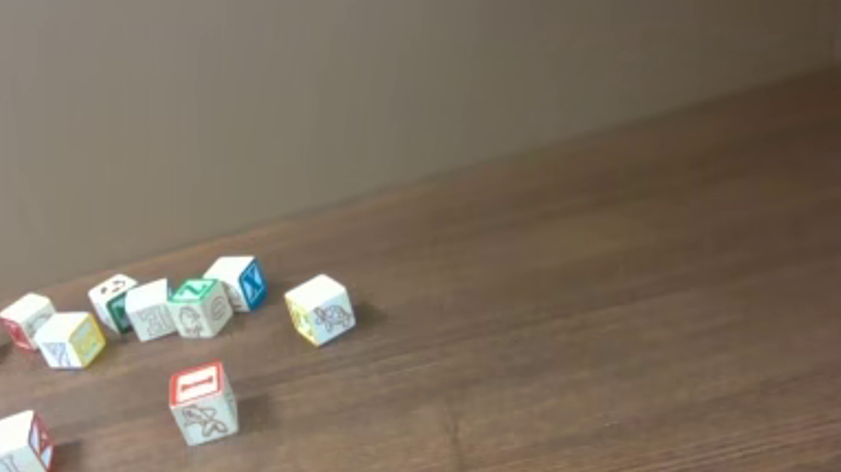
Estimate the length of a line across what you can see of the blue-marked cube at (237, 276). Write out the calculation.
Real span ≈ 4.3 cm
Endpoints: (221, 257), (260, 302)
Apparent span = √((260 − 221)² + (302 − 257)²) = 60 px
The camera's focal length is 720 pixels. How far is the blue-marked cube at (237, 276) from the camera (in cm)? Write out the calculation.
Depth = focal length × real span / apparent span = 720 × 4.3 / 60 = 51.6 cm
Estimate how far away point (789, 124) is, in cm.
54.9
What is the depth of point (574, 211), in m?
0.516
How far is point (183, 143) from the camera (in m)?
0.594
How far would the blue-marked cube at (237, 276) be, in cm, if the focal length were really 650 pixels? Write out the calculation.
Depth = focal length × real span / apparent span = 650 × 4.3 / 60 = 46.6 cm
